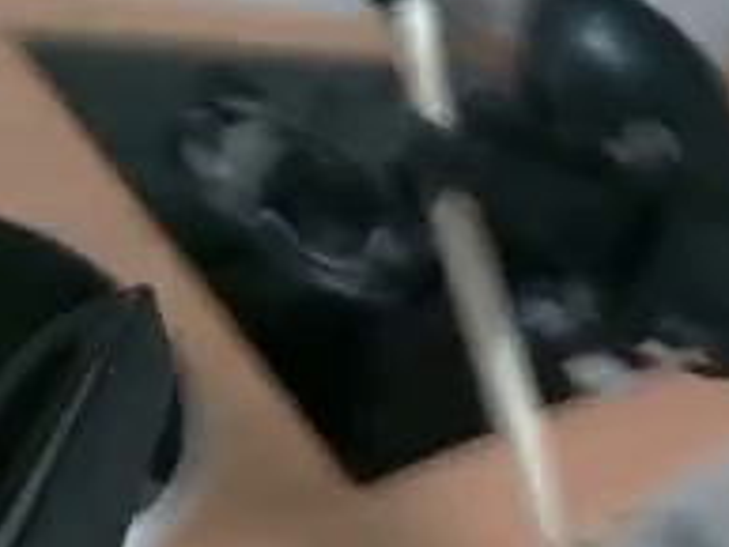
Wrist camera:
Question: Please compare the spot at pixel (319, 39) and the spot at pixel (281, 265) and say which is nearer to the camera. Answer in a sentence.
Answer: I'd say the spot at pixel (281, 265).

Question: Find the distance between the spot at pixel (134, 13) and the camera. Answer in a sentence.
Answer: Its depth is about 103.0 cm.

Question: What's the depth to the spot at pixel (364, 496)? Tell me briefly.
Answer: Around 77.9 cm.

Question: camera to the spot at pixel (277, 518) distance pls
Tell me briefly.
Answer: Somewhere near 71.4 cm.

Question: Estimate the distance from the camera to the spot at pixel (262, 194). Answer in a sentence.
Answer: It's roughly 93.3 cm from the lens.

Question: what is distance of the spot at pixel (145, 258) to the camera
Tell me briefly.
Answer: Estimated at 80.5 cm.

